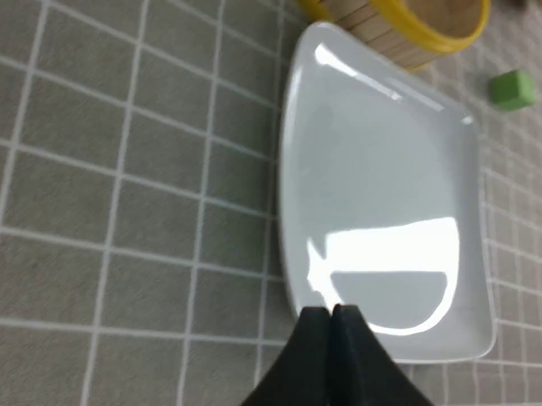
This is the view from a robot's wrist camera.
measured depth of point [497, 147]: 22.9 inches
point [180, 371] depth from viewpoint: 10.5 inches
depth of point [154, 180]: 11.0 inches
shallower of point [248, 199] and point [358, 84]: Point [248, 199]
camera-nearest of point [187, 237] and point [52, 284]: Point [52, 284]
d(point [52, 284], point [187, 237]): 2.9 inches
